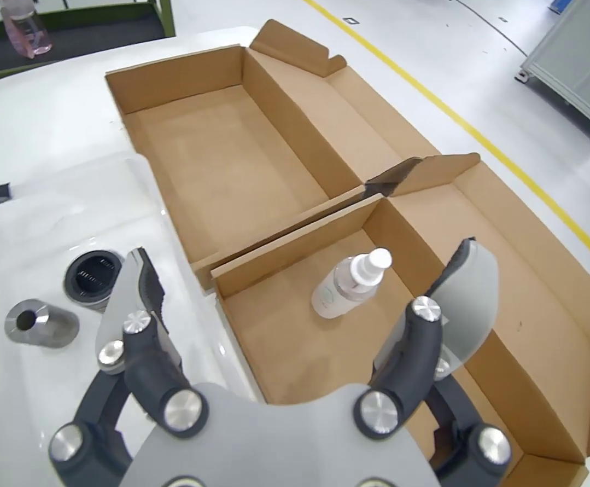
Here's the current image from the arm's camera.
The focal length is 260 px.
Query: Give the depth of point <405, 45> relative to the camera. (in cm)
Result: About 203.5 centimetres
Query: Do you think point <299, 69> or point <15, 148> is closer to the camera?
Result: Point <15, 148>
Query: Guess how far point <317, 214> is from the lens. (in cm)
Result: About 27.9 centimetres
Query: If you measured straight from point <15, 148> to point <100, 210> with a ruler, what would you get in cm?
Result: About 23.7 centimetres
